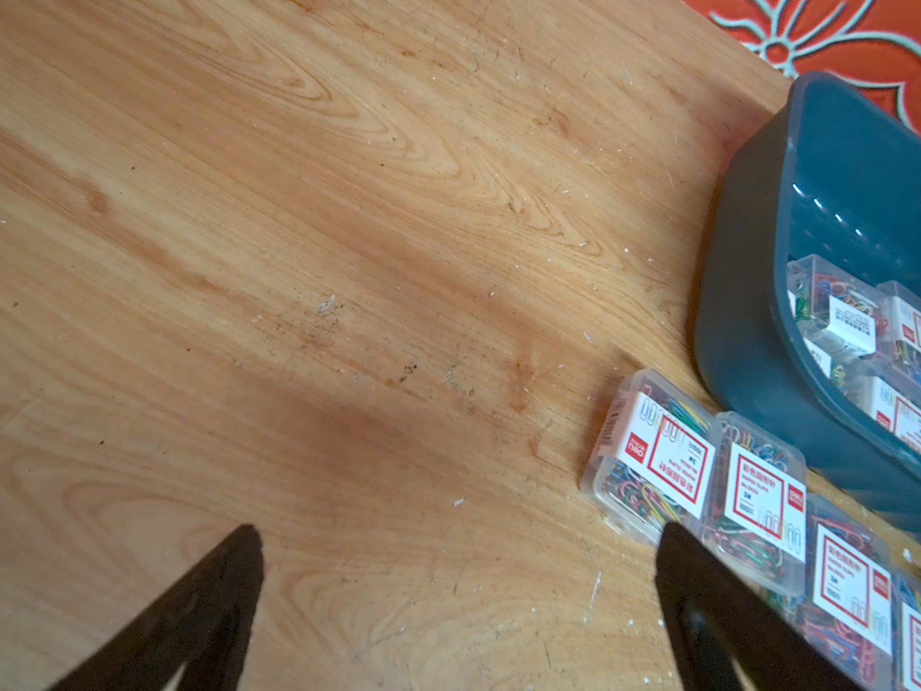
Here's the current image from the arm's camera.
How much should the claw move across and up or down to aim at the dark teal plastic tray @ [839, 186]?
[1] 0.302 meters left, then 0.026 meters down [2] 0.302 meters right, then 0.026 meters up [3] 0.302 meters left, then 0.026 meters up [4] 0.302 meters right, then 0.026 meters down
Answer: [2]
The dark teal plastic tray: how far in front of the fingers, along the direction the hand points?
[1] 0.128 meters [2] 0.269 meters
Answer: [2]
